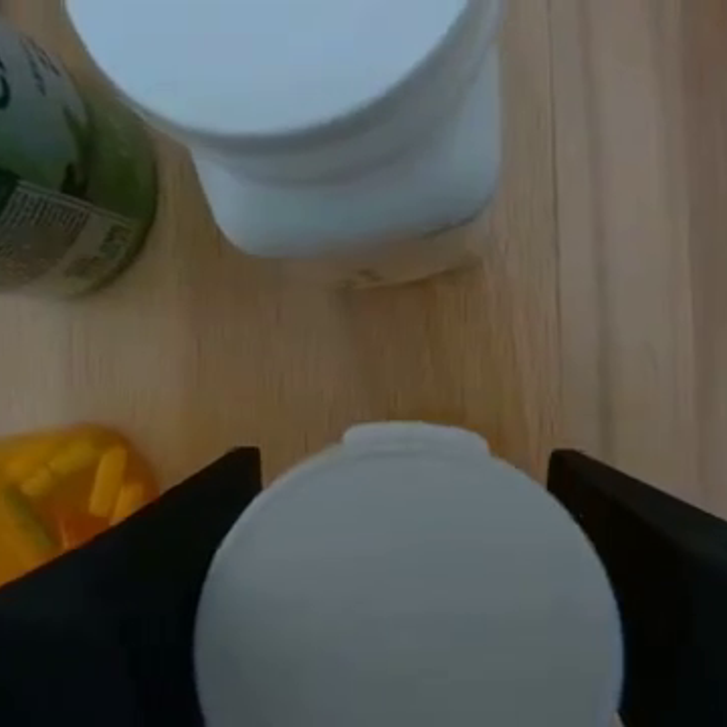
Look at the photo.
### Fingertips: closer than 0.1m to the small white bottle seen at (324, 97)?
Yes.

